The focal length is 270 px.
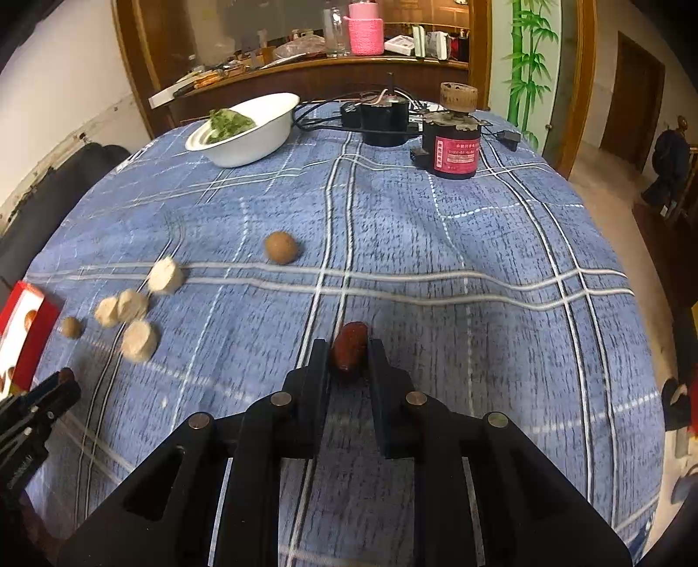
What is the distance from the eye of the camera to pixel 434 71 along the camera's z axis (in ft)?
1.389

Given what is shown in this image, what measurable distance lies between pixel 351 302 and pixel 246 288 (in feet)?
0.226

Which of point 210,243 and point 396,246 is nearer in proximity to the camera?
point 396,246

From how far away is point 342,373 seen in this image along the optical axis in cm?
11.4

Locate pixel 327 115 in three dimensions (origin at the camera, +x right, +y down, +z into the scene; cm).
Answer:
(-2.8, -26.4, 36.0)

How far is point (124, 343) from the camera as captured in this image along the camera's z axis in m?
0.130

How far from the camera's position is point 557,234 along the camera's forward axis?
136mm

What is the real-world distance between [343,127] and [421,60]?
0.324m

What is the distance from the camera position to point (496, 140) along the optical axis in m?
0.256

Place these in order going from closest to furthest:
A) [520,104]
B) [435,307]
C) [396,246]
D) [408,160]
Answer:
1. [435,307]
2. [396,246]
3. [408,160]
4. [520,104]

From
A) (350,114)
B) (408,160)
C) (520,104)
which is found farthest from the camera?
(520,104)

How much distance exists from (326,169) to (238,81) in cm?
66.6

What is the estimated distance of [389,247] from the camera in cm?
16.4

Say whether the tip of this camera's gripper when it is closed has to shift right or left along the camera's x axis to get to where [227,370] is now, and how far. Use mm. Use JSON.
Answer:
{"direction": "left", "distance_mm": 65}

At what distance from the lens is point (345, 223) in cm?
17.7

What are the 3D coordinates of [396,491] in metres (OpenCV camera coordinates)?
(0.021, 0.086, 0.085)

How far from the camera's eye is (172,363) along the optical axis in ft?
0.439

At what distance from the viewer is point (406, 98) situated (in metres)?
0.248

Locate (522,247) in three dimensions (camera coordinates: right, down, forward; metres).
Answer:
(0.117, -0.024, 0.148)

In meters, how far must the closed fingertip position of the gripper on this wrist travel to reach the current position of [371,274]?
0.055

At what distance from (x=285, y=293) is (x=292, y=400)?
0.090 m

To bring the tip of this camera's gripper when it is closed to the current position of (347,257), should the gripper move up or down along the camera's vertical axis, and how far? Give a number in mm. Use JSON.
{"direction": "up", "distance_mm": 54}

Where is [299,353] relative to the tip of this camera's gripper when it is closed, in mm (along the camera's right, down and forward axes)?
(-25, -1, 4)

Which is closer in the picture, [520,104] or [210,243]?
[210,243]

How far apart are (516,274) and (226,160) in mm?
308

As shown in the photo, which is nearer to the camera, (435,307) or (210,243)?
(435,307)
